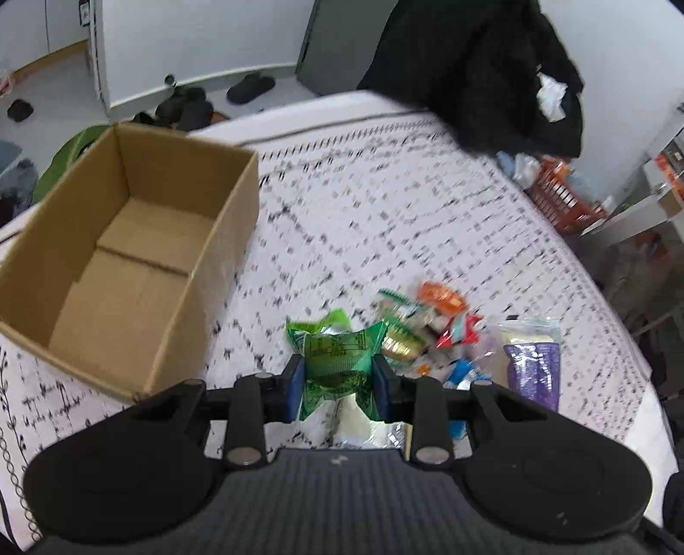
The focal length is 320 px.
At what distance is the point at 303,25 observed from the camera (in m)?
1.135

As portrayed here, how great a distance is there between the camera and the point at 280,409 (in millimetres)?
94

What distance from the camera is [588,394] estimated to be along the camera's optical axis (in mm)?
304

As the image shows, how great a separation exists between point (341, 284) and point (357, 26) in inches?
48.29

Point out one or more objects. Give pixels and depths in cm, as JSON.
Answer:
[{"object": "green snack packet", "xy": [335, 360], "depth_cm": 13.4}, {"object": "patterned bedspread", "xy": [385, 212], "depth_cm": 36.1}]

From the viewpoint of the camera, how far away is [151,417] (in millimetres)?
72

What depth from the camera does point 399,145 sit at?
1.429 ft

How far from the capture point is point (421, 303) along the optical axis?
29.9 cm

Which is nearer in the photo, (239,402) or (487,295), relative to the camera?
(239,402)

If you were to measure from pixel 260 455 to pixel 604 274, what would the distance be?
3.176 feet

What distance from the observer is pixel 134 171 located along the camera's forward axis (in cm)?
25.4

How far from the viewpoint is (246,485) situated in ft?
0.161

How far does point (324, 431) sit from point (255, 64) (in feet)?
4.896

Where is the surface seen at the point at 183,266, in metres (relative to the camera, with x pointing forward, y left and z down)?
(0.261, 0.140, -0.010)

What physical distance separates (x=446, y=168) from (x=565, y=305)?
26.3 centimetres

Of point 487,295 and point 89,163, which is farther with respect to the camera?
point 487,295

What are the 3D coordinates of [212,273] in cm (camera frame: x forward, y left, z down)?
(19.7, 8.4, -0.3)

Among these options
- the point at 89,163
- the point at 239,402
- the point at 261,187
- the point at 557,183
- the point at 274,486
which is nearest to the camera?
the point at 274,486
